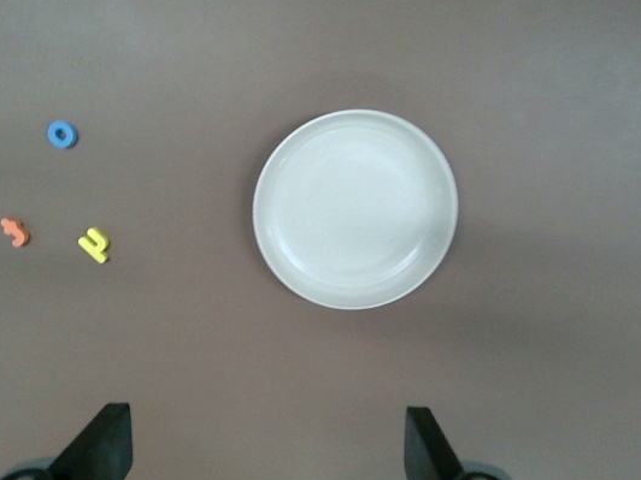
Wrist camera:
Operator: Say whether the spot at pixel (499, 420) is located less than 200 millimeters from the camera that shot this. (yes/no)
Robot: no
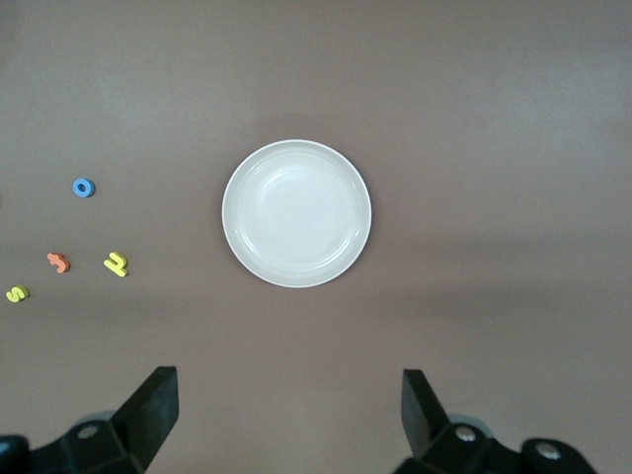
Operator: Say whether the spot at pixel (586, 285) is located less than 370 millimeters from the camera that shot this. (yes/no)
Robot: no
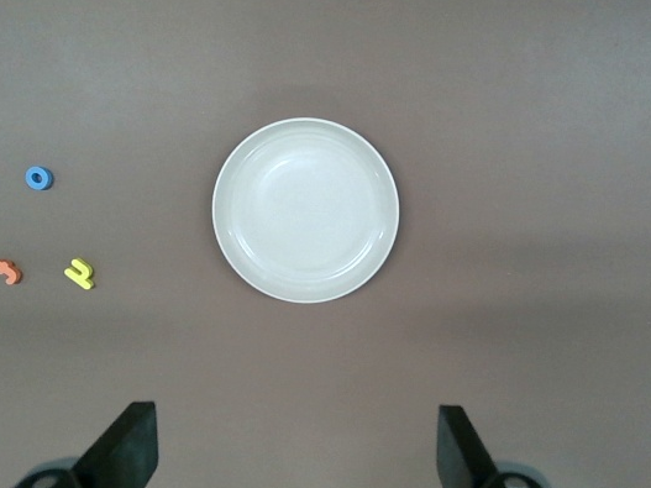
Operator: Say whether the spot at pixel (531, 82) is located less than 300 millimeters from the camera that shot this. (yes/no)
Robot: no
